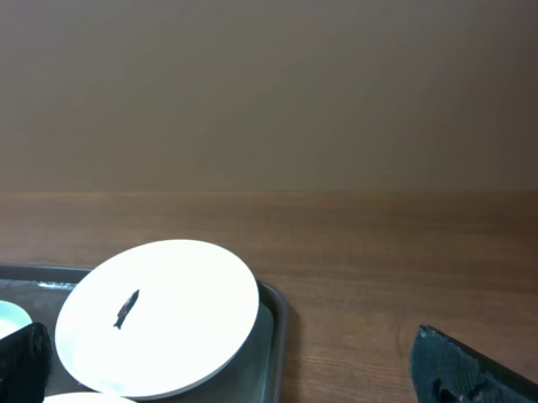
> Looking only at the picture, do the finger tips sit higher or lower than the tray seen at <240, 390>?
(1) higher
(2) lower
(1)
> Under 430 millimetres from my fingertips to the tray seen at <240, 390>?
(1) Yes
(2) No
(1)
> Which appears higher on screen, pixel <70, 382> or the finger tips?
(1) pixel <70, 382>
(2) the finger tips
(2)
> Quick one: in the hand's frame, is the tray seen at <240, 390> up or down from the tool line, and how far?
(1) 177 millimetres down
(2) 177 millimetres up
(1)
